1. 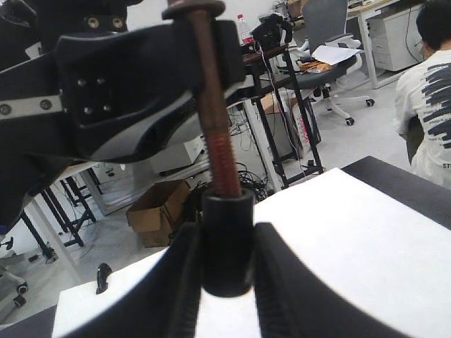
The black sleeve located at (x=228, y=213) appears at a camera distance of 11 centimeters.
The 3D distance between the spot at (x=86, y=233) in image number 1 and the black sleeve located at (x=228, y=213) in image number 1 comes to 285 centimeters.
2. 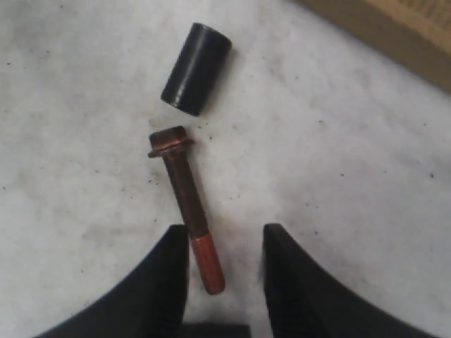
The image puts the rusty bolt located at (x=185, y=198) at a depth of 15 centimeters.
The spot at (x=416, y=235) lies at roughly 15 centimeters from the camera.
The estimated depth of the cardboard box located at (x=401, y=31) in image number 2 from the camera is 11 centimeters.
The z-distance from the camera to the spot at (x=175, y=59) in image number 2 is 15 centimeters.
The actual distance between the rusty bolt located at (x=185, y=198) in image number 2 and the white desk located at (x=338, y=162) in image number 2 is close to 7 centimeters.
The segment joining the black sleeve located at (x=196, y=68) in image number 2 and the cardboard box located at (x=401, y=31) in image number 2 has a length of 7 centimeters.
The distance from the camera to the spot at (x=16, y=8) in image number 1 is 17 centimeters.
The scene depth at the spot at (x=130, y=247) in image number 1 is 227 centimeters.
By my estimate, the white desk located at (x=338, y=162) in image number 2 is 15 centimeters from the camera.
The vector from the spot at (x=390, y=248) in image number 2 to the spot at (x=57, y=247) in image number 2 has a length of 15 centimeters.
